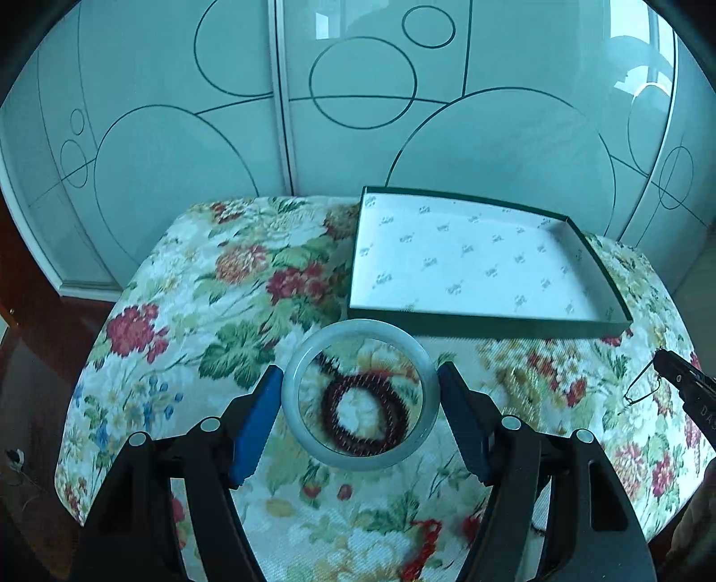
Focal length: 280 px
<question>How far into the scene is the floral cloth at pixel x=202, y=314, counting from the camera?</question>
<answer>251 millimeters.</answer>
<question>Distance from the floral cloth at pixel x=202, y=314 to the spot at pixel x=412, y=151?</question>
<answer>367 millimeters.</answer>
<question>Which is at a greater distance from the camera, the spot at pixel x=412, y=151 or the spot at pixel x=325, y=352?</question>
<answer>The spot at pixel x=412, y=151.</answer>
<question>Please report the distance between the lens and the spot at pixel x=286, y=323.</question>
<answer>247 millimeters.</answer>
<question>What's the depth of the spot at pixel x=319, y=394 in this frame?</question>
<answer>203 millimeters.</answer>
